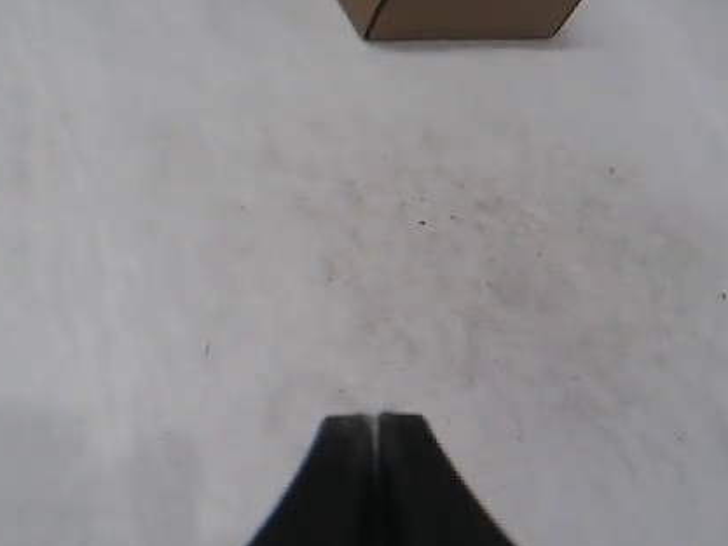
Depth of point (695,121) from the viewer?
Roughly 0.535m from the viewpoint.
Give me the range from the camera to point (601,480).
0.339m, roughly.
What's the depth to point (561,257)?
That's 0.408m.
What is the distance between the camera and point (159,320)?
Its depth is about 0.300m.
